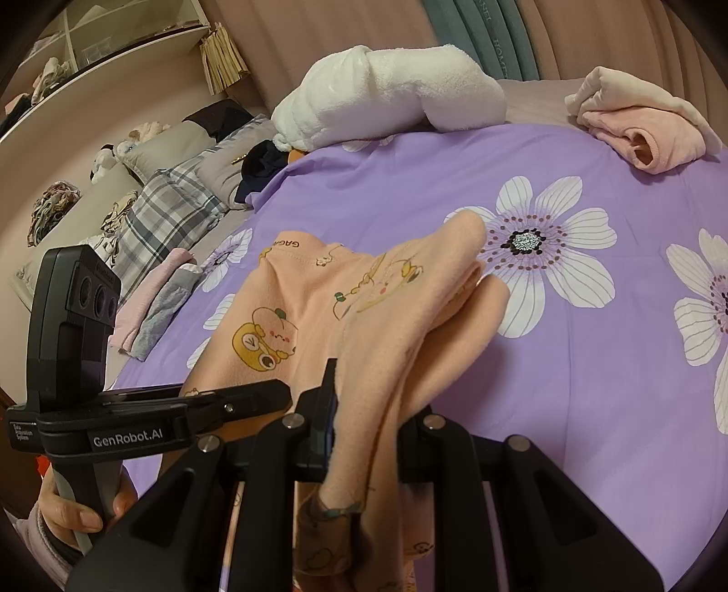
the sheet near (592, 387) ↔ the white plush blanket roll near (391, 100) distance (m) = 0.471
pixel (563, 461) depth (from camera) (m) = 0.122
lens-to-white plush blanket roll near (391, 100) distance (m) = 0.379
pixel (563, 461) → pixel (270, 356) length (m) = 0.201
